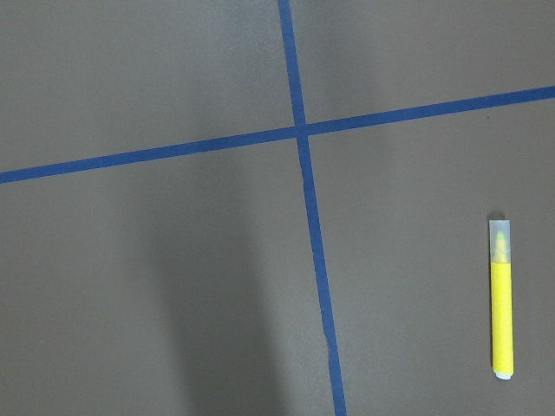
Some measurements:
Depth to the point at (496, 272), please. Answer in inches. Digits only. 13.3
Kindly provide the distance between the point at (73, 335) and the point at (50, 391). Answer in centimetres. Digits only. 5.9
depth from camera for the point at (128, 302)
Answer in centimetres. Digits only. 37.1
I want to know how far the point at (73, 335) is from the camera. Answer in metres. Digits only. 0.376
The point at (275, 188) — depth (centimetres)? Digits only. 36.0
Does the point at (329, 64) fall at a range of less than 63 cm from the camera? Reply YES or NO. YES
